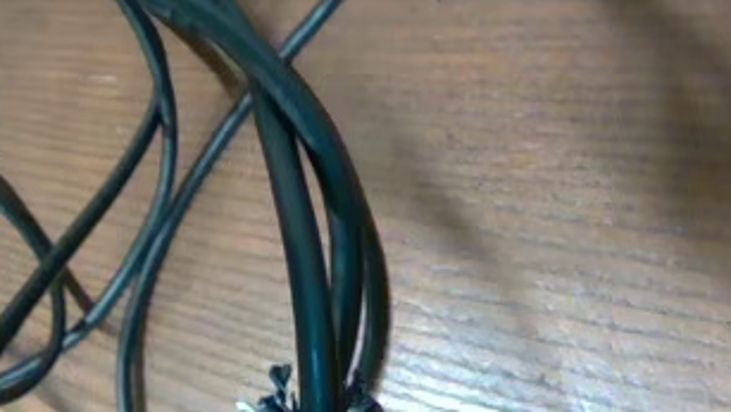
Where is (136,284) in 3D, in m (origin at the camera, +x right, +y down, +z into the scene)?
(-0.068, 0.023, 0.225)

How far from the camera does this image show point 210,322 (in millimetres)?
215

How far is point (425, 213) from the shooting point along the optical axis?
190 mm

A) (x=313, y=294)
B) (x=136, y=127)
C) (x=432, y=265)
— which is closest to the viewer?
(x=313, y=294)

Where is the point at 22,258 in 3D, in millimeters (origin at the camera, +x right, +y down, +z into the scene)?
(-114, 17, 249)

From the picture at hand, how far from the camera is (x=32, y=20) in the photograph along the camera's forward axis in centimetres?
25.4

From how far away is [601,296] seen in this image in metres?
0.172

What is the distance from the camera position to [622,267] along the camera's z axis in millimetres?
171

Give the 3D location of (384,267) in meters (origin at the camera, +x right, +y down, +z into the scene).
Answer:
(0.004, 0.015, 0.194)

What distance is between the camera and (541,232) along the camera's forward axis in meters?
0.178

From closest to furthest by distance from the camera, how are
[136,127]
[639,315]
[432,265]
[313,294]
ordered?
1. [313,294]
2. [639,315]
3. [432,265]
4. [136,127]

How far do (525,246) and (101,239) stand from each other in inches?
5.12

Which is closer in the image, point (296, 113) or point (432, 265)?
point (296, 113)

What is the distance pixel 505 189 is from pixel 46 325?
153mm

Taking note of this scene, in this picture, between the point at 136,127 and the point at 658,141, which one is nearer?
the point at 658,141

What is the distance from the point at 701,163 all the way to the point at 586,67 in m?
0.032

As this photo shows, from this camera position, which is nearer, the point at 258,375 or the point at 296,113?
the point at 296,113

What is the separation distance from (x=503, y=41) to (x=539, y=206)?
0.130 ft

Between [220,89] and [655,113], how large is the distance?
115 millimetres

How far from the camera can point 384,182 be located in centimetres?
19.5

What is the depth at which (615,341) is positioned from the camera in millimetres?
170

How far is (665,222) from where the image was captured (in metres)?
0.167

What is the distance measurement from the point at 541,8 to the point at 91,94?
0.463 ft
